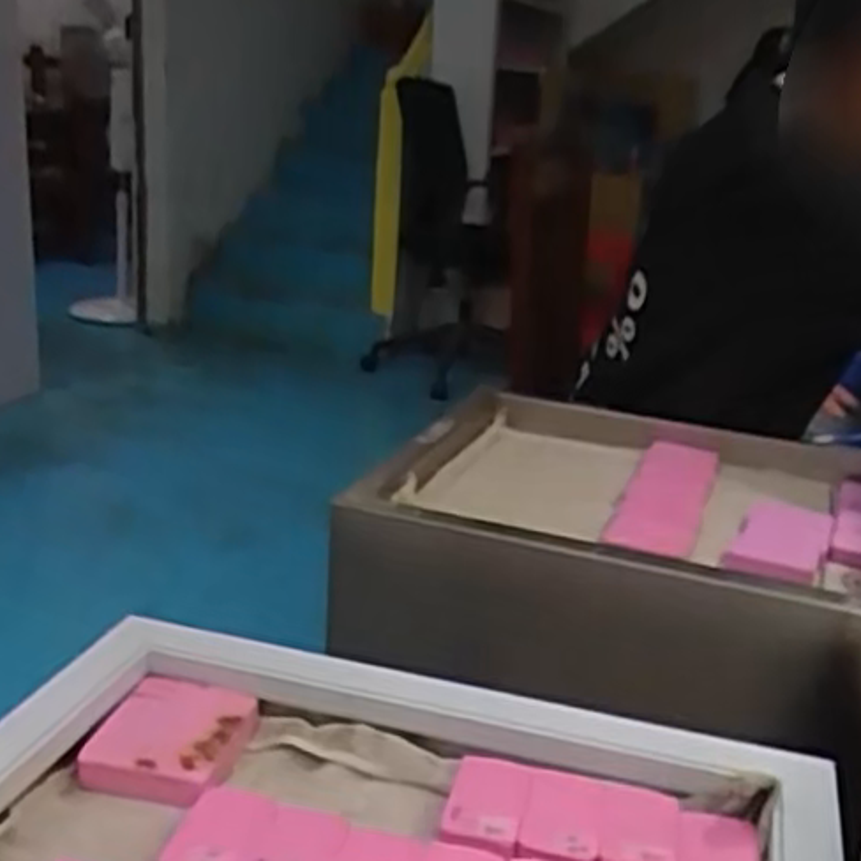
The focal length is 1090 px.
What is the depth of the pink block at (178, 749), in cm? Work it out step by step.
Endpoints: (92, 734), (237, 760)
True size ~ 9.7 cm
Apparent size = sqrt((237 - 92)**2 + (760 - 734)**2) = 147 px
Depth = focal length * true size / apparent size = 1090 * 9.7 / 147 = 71.9 cm
